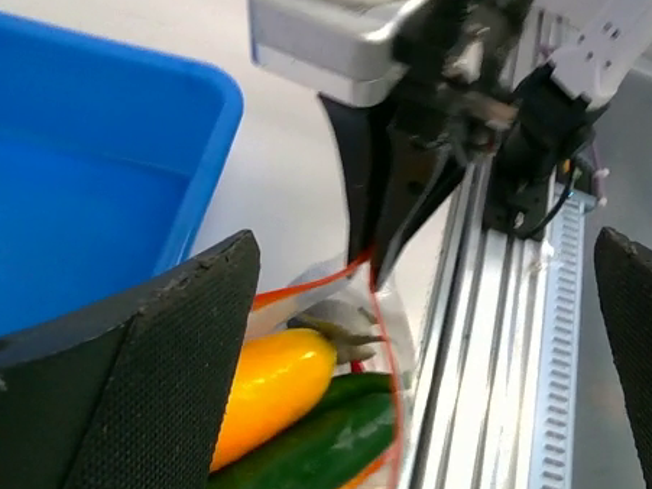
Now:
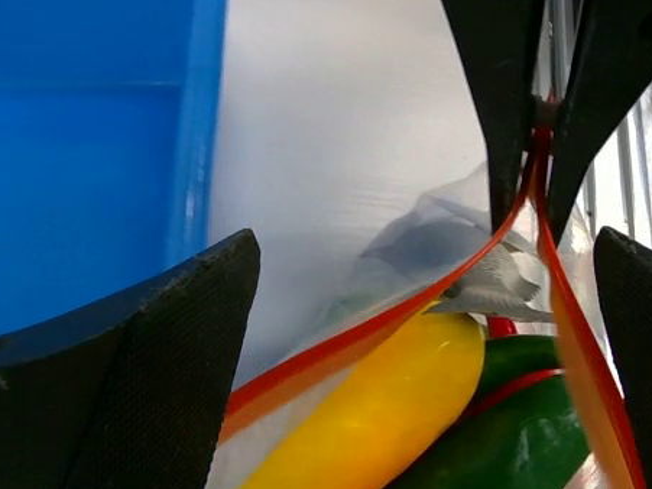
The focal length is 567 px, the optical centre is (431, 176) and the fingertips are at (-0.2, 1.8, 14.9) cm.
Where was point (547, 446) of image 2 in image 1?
[365, 432]
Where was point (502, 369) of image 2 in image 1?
[351, 391]
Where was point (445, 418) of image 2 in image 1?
[299, 403]
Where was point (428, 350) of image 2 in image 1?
[296, 352]
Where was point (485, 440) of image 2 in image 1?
[324, 424]
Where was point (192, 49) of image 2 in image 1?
[206, 153]
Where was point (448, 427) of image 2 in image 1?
[302, 415]
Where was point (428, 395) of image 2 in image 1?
[289, 381]
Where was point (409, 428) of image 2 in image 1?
[274, 402]
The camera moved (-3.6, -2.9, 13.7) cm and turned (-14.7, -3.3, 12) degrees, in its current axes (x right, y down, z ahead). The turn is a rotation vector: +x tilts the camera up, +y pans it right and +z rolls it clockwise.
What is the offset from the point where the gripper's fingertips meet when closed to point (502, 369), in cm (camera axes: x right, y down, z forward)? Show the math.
Same point in image 1: (351, 391)
Lens distortion: small
Corrected for the turn = (351, 391) rotated by (14.7, 3.3, -12) degrees = (417, 244)
Disparity in y = 244 − 369 = -125 px
Pixels from centre = 244 − 176 = 68 px
Depth = (focal length × move down − pixels from centre × move ahead) ÷ disparity = (567 × (-2.9) − 68 × 13.7) ÷ (-125) = (-1644.3 − 931.6) ÷ (-125) = -2575.9 ÷ (-125) = 20.6 cm
Right of the camera = (x − centre x) × depth ÷ focal length = (502 − 431) × 20.6 ÷ 567 = 2.6 cm
Down from the camera = (y − centre y) × depth ÷ focal length = (369 − 176) × 20.6 ÷ 567 = 7.0 cm
From the fingertips = (right, down, depth) − fingertips = (2.6, 7.0, 20.6) − (-0.2, 1.8, 14.9) = (2.8, 5.2, 5.7) cm
Between the fingers? no
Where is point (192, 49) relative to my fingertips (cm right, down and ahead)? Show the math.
Same point in image 1: (206, 153)
Lens distortion: small
Corrected for the turn = (206, 153) rotated by (14.7, 3.3, -12) degrees = (221, 51)
Disparity in x = 221 − 192 = 29 px
Pixels from centre = 221 − 431 = -210 px
Depth = (focal length × move right − pixels from centre × move ahead) ÷ disparity = (567 × (-3.6) − (-210) × 13.7) ÷ 29 = (-2041.2 − (-2877)) ÷ 29 = 835.8 ÷ 29 = 28.8 cm
Right of the camera = (x − centre x) × depth ÷ focal length = (192 − 431) × 28.8 ÷ 567 = -12.1 cm
Down from the camera = (y − centre y) × depth ÷ focal length = (49 − 176) × 28.8 ÷ 567 = -6.5 cm
From the fingertips = (right, down, depth) − fingertips = (-12.1, -6.5, 28.8) − (-0.2, 1.8, 14.9) = (-11.9, -8.3, 13.9) cm
Between the fingers? no
